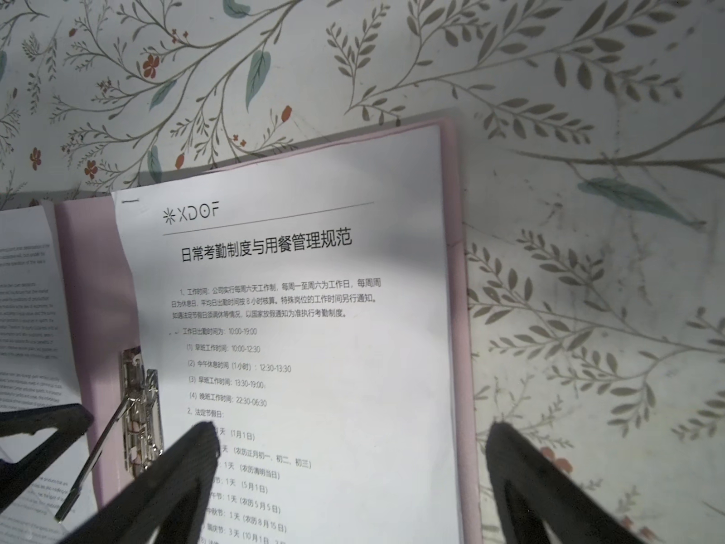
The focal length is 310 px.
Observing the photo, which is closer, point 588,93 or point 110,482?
point 588,93

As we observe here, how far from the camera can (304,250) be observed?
166mm

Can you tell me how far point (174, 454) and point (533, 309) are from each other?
14.0cm

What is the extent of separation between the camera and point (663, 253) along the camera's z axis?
0.12 m

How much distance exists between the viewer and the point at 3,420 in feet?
0.48

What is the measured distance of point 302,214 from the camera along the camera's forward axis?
0.17 m

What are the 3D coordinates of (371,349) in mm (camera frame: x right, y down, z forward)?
(4, 37, 156)

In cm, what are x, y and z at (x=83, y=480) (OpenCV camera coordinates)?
(-21.0, 14.7, 22.5)

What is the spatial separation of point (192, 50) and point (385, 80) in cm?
13.5

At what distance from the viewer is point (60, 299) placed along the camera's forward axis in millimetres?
238

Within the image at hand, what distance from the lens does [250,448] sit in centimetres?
18.2

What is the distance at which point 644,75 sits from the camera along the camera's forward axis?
122 mm

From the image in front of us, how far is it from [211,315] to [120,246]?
97 millimetres

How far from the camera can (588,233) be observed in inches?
5.13

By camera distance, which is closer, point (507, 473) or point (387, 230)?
point (507, 473)

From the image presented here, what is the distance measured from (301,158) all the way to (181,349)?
0.449ft

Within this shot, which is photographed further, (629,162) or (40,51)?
(40,51)

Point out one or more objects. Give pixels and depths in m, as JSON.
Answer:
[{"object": "bold-headed sheet", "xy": [311, 306], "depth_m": 0.165}, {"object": "pale pink folder", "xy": [456, 282], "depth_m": 0.145}]
